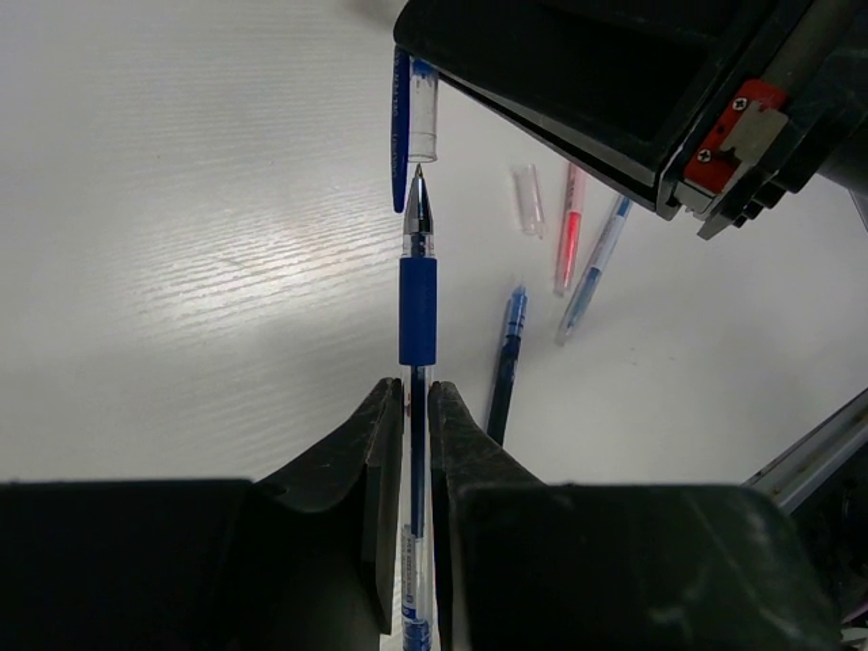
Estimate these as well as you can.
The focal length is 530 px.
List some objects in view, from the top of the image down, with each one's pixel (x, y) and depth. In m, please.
- clear plastic pen cap: [423, 99]; 0.145 m
- clear plastic pen cap: [532, 220]; 0.326 m
- red pen: [568, 243]; 0.329 m
- clear blue pen: [578, 305]; 0.324 m
- clear blue pen: [507, 358]; 0.288 m

